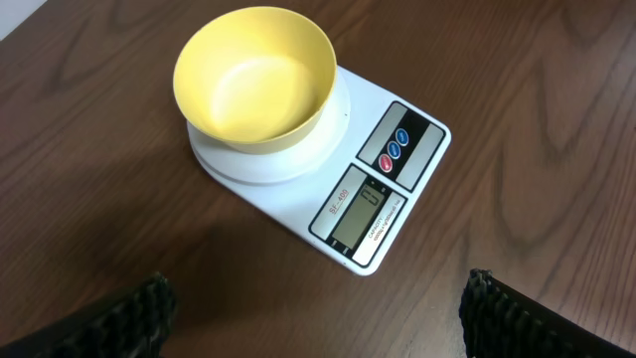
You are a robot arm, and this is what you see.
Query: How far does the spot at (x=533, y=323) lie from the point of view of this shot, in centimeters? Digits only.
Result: 7.0
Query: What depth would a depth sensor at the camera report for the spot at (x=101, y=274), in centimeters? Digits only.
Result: 26.8
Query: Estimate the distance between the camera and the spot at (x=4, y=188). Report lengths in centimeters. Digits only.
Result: 30.1
